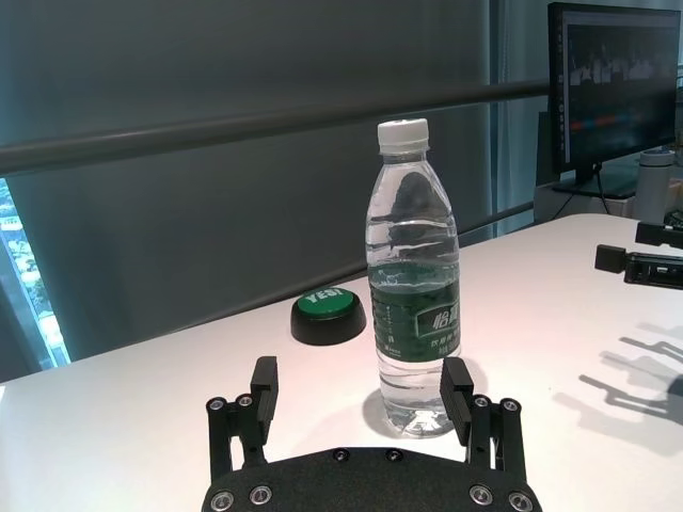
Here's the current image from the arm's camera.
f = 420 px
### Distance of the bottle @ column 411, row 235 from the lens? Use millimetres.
Approx. 270 millimetres.

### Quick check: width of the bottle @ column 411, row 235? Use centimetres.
Approx. 6.1 centimetres.

